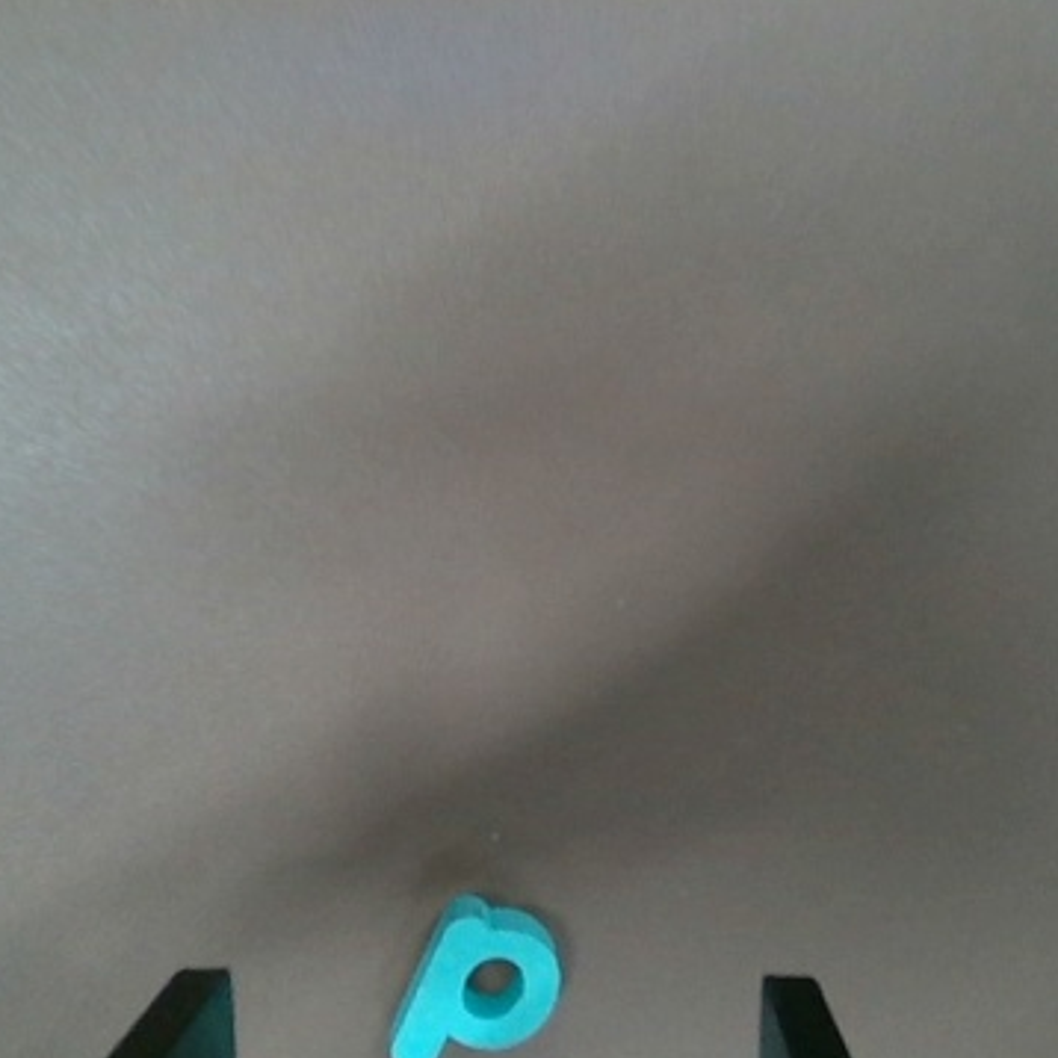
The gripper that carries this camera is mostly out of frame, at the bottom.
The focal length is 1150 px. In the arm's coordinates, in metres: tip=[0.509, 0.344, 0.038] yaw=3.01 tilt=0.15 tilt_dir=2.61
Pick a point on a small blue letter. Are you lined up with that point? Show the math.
Small blue letter: at (477, 932)
Where the gripper would land: (486, 904)
Error right in the picture ≈ -0.002 m
Error up in the picture ≈ -0.004 m
Picture right, in the arm's axes = (cos(yaw), sin(yaw)) = (cos(3.01), sin(3.01)) = (-0.991, 0.131)
Picture up, in the arm's axes = (-sin(yaw), cos(yaw)) = (-0.131, -0.991)
Move = error right × picture right + error up × picture up = -0.002 × (-0.991, 0.131) + (-0.004) × (-0.131, -0.991) = (0.003, 0.004) m
New position = tip + move = (0.509, 0.344) + (0.003, 0.004) = (0.512, 0.348) m
Length of the move = √(0.003² + 0.004²) = 0.005 m
Lined up (within 0.02 m)? 0.005 < 0.02, so yes
